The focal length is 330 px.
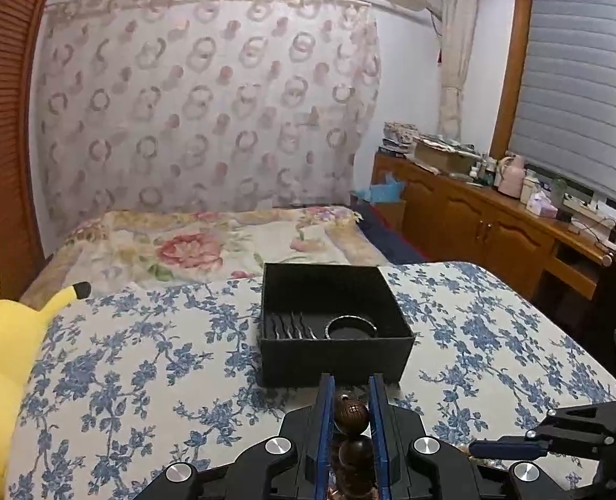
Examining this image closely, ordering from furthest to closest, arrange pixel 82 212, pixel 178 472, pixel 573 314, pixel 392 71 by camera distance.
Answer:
1. pixel 392 71
2. pixel 82 212
3. pixel 573 314
4. pixel 178 472

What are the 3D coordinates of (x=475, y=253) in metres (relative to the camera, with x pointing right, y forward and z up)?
(0.866, 1.533, 0.006)

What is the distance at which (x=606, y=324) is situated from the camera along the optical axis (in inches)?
22.15

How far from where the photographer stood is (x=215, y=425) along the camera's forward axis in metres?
0.222

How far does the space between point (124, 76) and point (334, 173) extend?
1.627 m

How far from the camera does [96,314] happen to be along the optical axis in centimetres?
33.2

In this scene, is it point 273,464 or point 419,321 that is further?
point 419,321

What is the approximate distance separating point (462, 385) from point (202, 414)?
9.73 inches

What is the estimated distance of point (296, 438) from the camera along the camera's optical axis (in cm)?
7.9

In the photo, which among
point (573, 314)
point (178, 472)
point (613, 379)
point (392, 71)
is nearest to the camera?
point (178, 472)

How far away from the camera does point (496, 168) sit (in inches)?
67.34

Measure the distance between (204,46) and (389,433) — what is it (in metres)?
2.193

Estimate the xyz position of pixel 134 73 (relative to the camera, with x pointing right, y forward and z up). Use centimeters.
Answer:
(-109.4, 157.7, 112.3)

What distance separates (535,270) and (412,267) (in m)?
1.080

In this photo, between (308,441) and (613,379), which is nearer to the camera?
(308,441)

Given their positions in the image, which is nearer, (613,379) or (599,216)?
(613,379)

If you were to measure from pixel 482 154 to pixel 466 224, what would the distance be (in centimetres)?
66.7

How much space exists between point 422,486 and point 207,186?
2.182m

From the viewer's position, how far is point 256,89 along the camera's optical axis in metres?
1.908

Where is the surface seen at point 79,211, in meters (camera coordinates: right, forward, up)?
(-1.530, 1.770, 0.323)

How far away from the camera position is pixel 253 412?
0.239 m

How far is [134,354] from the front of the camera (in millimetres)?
283

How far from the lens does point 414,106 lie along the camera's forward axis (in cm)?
229.0
